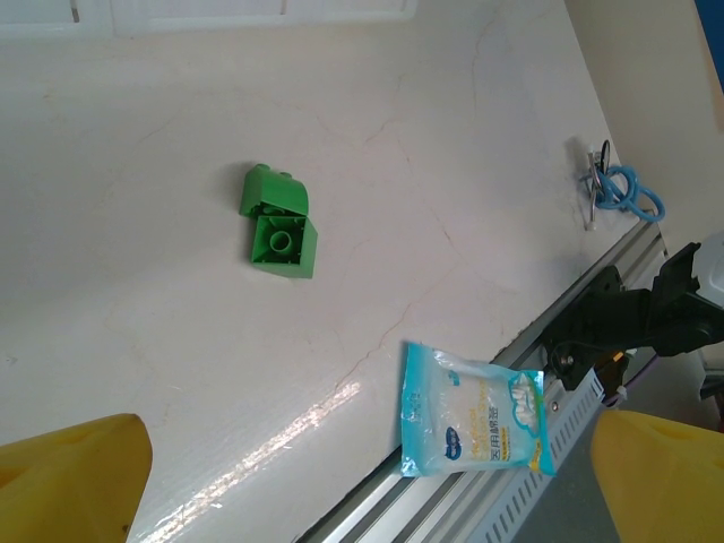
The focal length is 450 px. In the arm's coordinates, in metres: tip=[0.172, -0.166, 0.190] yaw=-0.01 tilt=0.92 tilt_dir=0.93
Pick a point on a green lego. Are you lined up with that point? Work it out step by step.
Green lego: at (285, 240)
Where the gripper would land if it went straight down: (160, 406)
Offset right in the image: about 0.057 m
Offset up in the image: about 0.096 m
Image right, in the arm's axes = (cos(yaw), sin(yaw)) = (cos(-0.01), sin(-0.01)) = (1.000, -0.010)
Image up, in the arm's axes = (-sin(yaw), cos(yaw)) = (0.010, 1.000)
Move = offset right * image right + offset up * image up = 0.057 * (1.000, -0.010) + 0.096 * (0.010, 1.000) = (0.058, 0.095) m
Goal = tip + move = (0.172, -0.166) + (0.058, 0.095) = (0.230, -0.071) m
Length of the move = sqrt(0.058^2 + 0.095^2) = 0.111 m
Lined up (within 0.02 m)? 0.111 >= 0.02, so no
